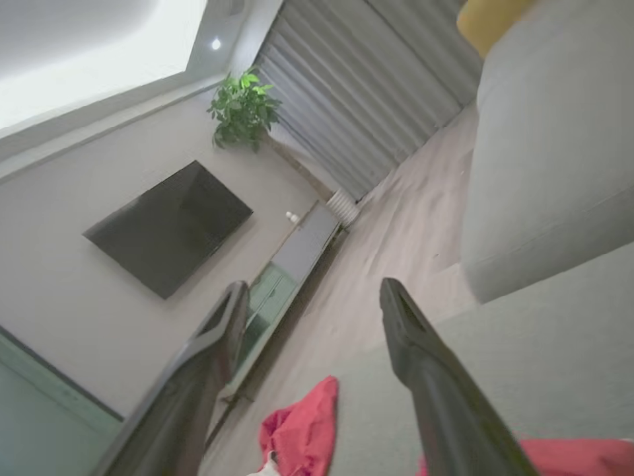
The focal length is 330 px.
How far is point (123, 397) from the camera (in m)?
1.999
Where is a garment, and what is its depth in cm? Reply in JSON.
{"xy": [299, 428], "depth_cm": 49.8}
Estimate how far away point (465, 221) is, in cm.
70.7
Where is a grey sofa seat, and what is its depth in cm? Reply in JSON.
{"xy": [596, 352], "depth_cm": 26.3}
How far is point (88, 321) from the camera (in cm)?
205.8
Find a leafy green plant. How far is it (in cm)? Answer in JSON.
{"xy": [244, 106], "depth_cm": 322.7}
